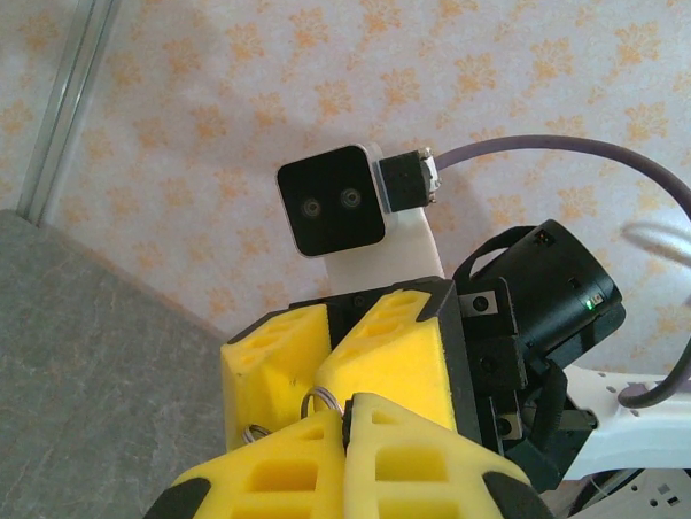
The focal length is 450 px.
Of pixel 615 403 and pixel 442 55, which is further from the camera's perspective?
pixel 442 55

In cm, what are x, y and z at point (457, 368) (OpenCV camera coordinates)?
(3.3, 3.2, 13.3)

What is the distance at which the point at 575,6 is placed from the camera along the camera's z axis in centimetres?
53.7

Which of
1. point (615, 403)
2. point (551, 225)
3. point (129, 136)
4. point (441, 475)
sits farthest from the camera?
point (129, 136)

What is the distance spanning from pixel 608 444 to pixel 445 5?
0.516m

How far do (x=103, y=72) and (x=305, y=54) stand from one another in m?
0.310

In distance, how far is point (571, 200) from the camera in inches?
24.22

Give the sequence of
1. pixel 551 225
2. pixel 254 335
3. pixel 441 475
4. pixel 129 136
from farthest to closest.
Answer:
1. pixel 129 136
2. pixel 551 225
3. pixel 254 335
4. pixel 441 475

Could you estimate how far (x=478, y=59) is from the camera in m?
0.574

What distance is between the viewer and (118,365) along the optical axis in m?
0.577

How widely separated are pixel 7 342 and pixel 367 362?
575 millimetres

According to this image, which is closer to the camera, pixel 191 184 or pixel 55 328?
pixel 55 328

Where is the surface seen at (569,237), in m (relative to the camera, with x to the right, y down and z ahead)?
(0.125, -0.012, 0.250)

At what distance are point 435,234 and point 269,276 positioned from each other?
10.50 inches

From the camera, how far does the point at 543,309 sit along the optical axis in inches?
9.38

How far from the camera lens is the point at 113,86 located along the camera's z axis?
0.664 meters

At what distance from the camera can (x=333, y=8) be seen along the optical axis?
0.583m

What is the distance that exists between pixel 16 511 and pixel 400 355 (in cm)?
46.0

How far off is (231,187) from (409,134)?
0.276 metres

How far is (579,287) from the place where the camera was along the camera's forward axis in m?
0.240

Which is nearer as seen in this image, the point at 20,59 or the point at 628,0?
the point at 628,0

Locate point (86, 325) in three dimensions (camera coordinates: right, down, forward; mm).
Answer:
(-348, 89, 601)

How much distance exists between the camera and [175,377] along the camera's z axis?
0.610 metres
